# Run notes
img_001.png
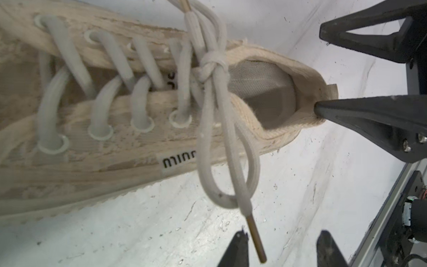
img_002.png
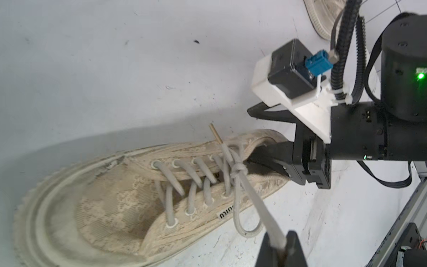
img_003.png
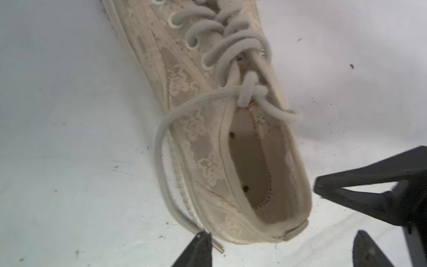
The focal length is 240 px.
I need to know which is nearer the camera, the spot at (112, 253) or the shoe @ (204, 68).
the shoe @ (204, 68)
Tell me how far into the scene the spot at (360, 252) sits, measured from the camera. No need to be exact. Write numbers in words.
eight centimetres
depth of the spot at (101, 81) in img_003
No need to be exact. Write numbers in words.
eighteen centimetres
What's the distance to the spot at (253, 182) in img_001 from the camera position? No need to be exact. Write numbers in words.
ten centimetres
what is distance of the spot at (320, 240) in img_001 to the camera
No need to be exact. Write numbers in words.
eight centimetres
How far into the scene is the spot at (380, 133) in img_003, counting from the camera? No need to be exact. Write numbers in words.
twenty-eight centimetres
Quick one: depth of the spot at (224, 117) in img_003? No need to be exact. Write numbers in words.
thirteen centimetres
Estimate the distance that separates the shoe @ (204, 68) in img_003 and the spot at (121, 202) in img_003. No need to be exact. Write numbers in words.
ten centimetres
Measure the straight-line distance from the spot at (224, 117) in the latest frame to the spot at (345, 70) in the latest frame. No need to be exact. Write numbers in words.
twenty centimetres
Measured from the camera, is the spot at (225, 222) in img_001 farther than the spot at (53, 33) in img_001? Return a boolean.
true
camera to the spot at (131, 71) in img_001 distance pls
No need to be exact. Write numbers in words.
eleven centimetres
